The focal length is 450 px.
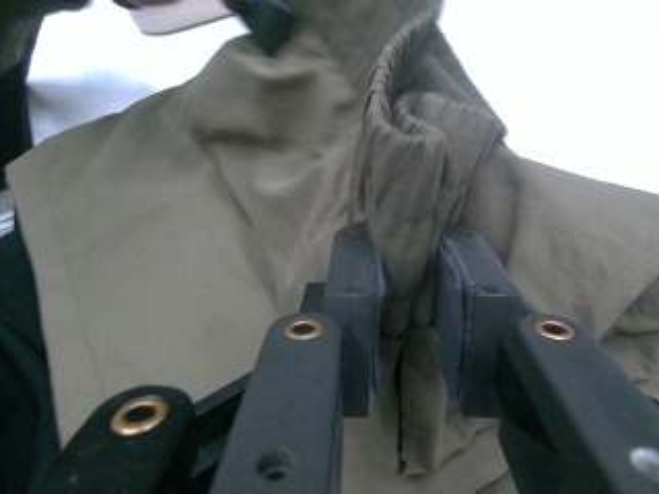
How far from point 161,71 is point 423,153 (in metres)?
0.333

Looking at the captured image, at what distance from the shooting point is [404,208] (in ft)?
0.325

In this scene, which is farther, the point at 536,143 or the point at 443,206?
the point at 536,143

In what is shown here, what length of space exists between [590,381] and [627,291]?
0.224 ft

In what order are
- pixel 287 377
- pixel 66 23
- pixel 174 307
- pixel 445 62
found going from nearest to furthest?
pixel 287 377
pixel 445 62
pixel 174 307
pixel 66 23

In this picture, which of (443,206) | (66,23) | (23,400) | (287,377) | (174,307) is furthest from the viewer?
(66,23)

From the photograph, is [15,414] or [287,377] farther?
[15,414]

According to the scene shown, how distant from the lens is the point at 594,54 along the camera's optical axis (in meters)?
0.310

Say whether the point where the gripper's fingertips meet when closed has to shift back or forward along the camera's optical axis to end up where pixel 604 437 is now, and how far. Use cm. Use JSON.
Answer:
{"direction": "back", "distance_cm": 6.4}

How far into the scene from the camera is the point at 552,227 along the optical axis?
0.124 metres

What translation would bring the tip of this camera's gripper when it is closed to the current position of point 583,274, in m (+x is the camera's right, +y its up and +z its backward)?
(0.051, -0.001, -0.006)

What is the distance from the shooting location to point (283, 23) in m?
0.176

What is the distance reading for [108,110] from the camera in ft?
1.107

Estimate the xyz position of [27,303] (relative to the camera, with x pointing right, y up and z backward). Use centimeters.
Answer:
(-21.5, -4.1, -33.9)

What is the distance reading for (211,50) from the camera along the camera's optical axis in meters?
0.380

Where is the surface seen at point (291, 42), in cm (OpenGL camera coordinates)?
(-1.5, 8.1, -17.8)

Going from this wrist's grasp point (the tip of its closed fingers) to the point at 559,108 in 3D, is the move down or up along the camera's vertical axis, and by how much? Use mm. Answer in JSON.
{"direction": "up", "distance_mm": 96}

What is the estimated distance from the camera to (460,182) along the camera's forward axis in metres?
0.119

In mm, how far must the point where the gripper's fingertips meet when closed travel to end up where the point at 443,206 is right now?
20

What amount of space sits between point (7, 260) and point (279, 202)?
0.287 metres

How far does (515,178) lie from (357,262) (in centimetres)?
7.0

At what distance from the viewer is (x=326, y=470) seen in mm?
47

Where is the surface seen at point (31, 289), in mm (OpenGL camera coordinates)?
(-215, -31, -344)

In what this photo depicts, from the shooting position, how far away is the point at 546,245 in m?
0.123

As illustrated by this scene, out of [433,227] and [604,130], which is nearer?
[433,227]

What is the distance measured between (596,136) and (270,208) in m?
0.201

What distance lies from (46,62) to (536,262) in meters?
0.439
